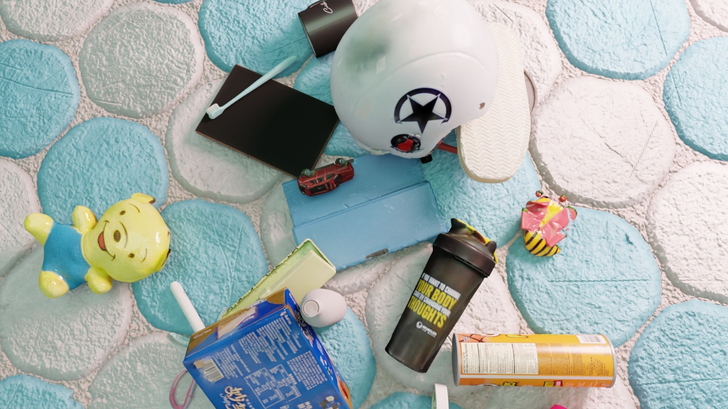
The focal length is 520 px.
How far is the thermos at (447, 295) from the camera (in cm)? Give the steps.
Edges: (477, 231), (395, 359)
True span across the view ≈ 22.6 cm
Span in pixels = √((477 - 395)² + (359 - 231)²) = 152 px
Depth = focal length · true span / span in pixels = 520 · 22.6 / 152 = 77.3 cm
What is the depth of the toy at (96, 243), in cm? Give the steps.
Edges: (43, 259), (170, 234)
True span across the view ≈ 20.4 cm
Span in pixels = √((170 - 43)² + (259 - 234)²) = 129 px
Depth = focal length · true span / span in pixels = 520 · 20.4 / 129 = 82.2 cm
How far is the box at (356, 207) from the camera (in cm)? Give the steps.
Edges: (292, 233), (431, 186)
True span across the view ≈ 23.2 cm
Span in pixels = √((431 - 292)² + (233 - 186)²) = 147 px
Depth = focal length · true span / span in pixels = 520 · 23.2 / 147 = 82.1 cm
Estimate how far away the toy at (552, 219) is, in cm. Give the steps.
Edges: (540, 190), (540, 256)
True span across the view ≈ 10.1 cm
Span in pixels = 256 - 190 = 66 px
Depth = focal length · true span / span in pixels = 520 · 10.1 / 66 = 79.6 cm
